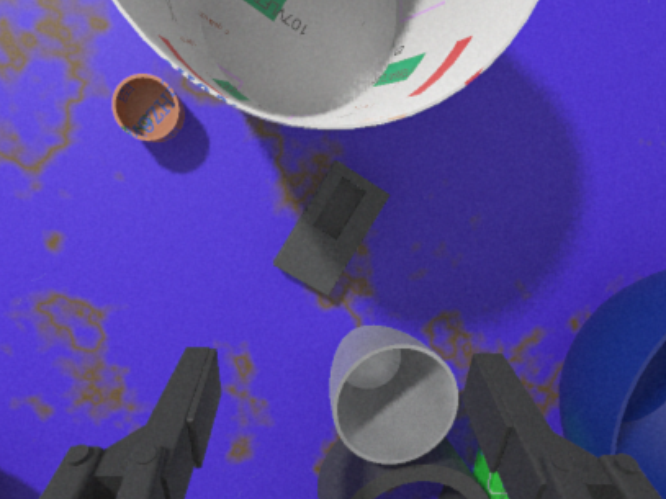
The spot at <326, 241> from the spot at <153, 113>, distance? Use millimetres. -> Roughly 111mm
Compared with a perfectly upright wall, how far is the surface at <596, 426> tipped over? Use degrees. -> Roughly 3°
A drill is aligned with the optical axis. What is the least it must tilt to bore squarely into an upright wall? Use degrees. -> Roughly 77°
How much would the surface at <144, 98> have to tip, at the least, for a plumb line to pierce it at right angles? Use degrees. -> Roughly 0°
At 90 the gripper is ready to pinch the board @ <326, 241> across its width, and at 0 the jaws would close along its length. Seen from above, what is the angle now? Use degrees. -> Roughly 60°
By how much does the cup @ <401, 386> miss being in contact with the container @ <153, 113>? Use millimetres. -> Roughly 139mm
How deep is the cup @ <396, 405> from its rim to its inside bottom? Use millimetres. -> Roughly 54mm
